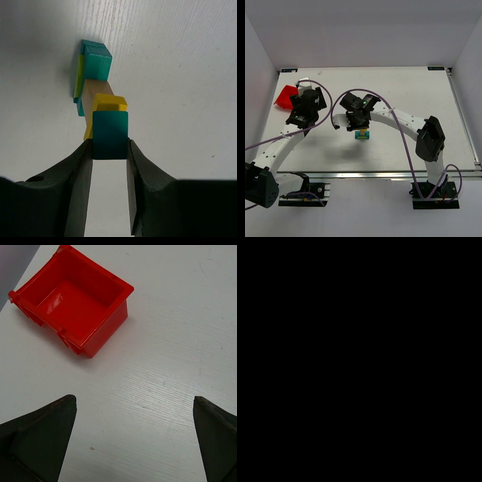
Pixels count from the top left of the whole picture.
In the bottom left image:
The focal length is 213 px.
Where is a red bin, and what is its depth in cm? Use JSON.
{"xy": [75, 304], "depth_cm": 38.6}
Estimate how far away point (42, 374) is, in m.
0.354
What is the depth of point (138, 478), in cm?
31.3
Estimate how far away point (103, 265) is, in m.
0.411
